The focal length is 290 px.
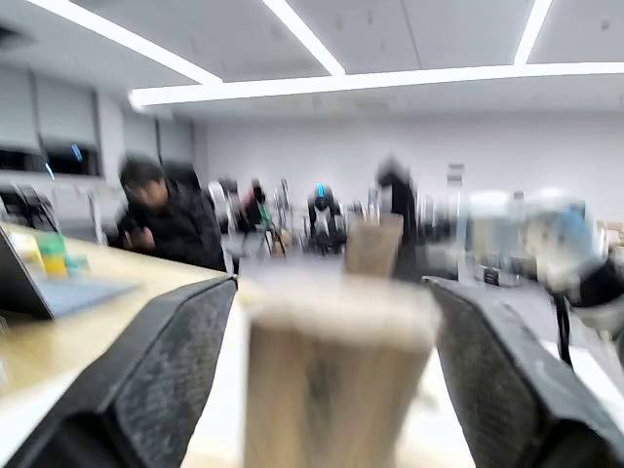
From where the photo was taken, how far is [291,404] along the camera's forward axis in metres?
0.088

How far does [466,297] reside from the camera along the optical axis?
73mm

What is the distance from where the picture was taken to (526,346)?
0.057m

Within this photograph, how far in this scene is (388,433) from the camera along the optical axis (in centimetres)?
8.6

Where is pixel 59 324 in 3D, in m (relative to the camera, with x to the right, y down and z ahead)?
(-0.486, 0.122, 0.544)

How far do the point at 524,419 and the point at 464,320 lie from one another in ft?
0.080

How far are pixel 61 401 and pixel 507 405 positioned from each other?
0.256ft

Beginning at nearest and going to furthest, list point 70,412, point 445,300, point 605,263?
point 70,412
point 445,300
point 605,263

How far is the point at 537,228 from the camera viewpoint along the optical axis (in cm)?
27.8

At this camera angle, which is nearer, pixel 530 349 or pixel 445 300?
pixel 530 349

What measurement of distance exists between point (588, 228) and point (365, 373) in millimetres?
296

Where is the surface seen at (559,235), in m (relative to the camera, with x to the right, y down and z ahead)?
(0.217, -0.021, 0.272)

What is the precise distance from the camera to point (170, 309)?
66mm

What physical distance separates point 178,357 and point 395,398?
0.189ft

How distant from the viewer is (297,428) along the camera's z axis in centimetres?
8.8

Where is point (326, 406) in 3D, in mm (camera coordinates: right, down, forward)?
(1, 43, 86)

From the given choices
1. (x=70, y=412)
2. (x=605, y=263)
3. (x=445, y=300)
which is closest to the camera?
(x=70, y=412)

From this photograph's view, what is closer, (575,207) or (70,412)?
(70,412)

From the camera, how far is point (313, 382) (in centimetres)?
8.4

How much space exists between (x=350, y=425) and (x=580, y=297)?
11.85 inches

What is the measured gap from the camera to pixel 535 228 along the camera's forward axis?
0.279 m

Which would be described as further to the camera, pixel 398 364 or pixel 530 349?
pixel 398 364

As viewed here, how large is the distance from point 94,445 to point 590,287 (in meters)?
0.358
